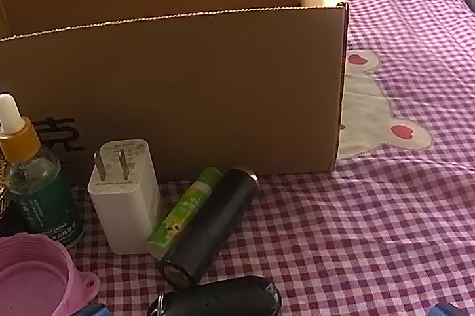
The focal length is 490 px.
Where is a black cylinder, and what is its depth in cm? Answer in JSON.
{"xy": [213, 229], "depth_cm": 25.0}
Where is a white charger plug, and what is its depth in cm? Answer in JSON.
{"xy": [124, 196], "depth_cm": 23.2}
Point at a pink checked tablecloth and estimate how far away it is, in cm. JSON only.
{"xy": [439, 203], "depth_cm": 28.3}
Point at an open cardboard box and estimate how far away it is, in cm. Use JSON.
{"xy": [144, 72], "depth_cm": 24.3}
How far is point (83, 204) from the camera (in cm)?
28.6
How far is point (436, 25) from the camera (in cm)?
45.9
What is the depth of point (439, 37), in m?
0.443
